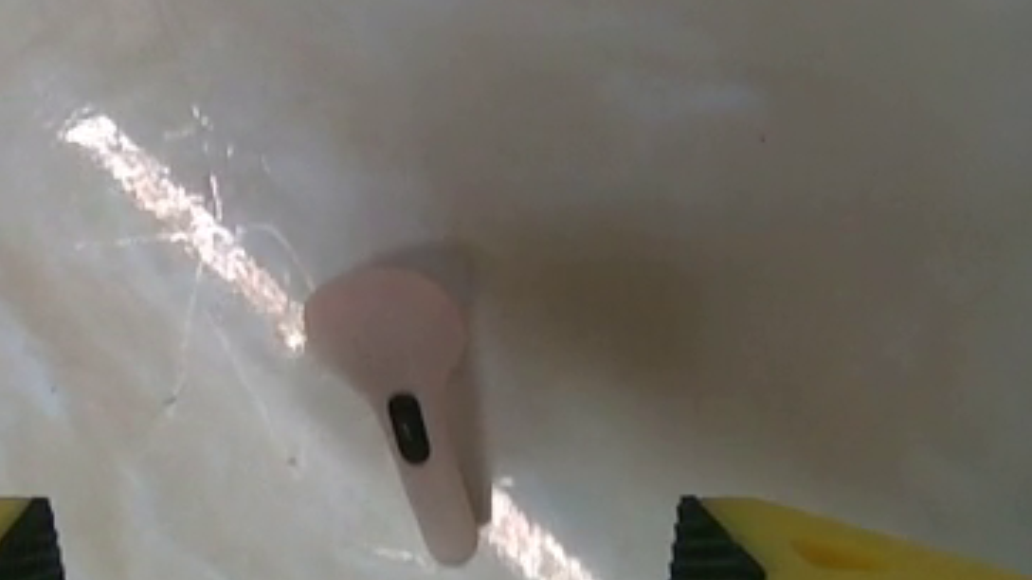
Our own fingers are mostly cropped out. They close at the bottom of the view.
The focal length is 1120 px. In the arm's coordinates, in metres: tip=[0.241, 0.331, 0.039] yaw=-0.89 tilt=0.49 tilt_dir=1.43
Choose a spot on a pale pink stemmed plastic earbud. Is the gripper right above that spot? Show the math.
Pale pink stemmed plastic earbud: at (382, 325)
Where the gripper would land: (456, 435)
Offset right in the picture: about -0.008 m
Offset up in the picture: about 0.012 m
Picture right, in the arm's axes = (cos(yaw), sin(yaw)) = (cos(-0.89), sin(-0.89)) = (0.629, -0.777)
Picture up, in the arm's axes = (-sin(yaw), cos(yaw)) = (0.777, 0.629)
Move = offset right * picture right + offset up * picture up = -0.008 * (0.629, -0.777) + 0.012 * (0.777, 0.629) = (0.004, 0.014) m
New position = tip + move = (0.241, 0.331) + (0.004, 0.014) = (0.245, 0.345) m
Distance to move = sqrt(0.004^2 + 0.014^2) = 0.015 m
Lined up (within 0.02 m)? 0.015 < 0.02, so yes
